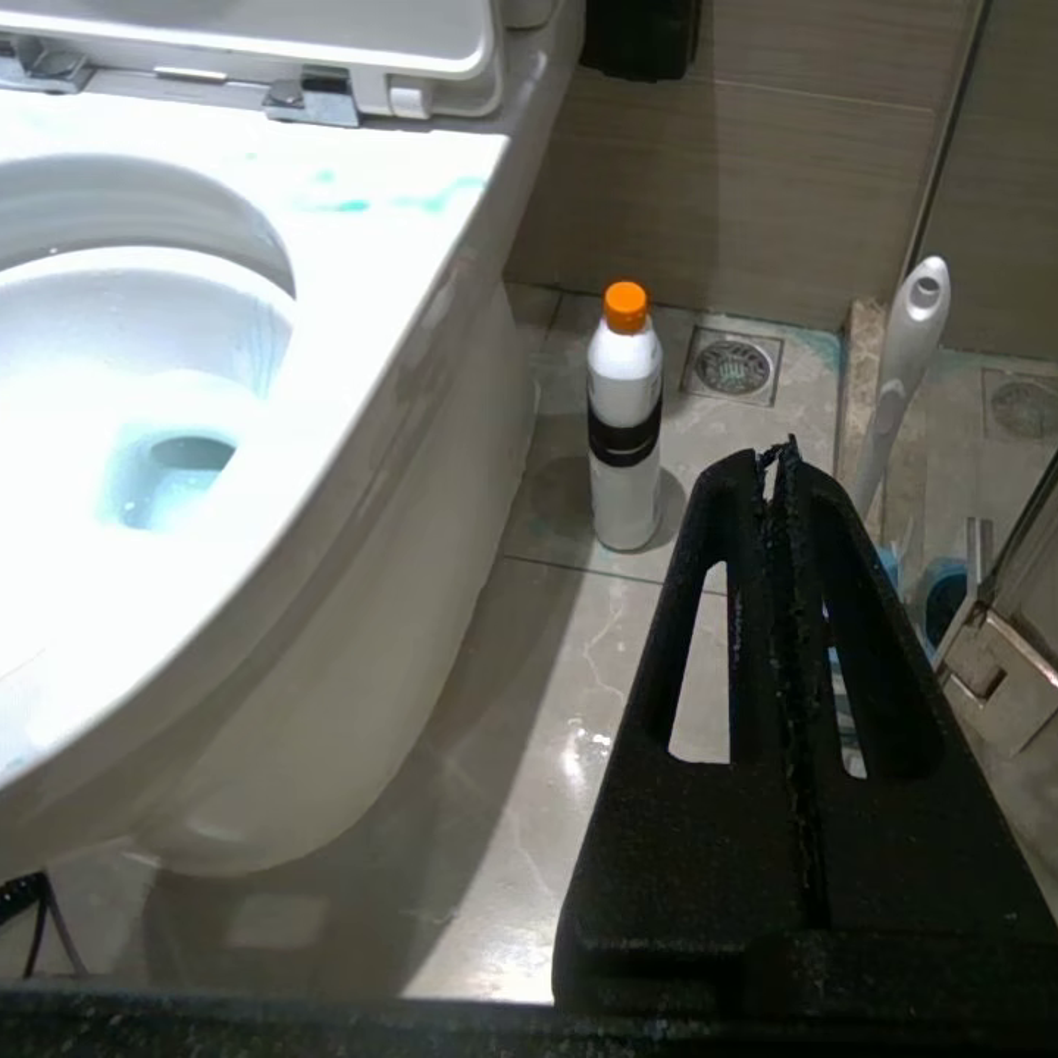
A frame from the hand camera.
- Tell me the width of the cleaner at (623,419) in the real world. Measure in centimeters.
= 6.0
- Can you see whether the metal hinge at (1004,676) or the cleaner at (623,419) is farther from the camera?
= cleaner
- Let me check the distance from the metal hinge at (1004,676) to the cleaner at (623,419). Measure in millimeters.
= 360
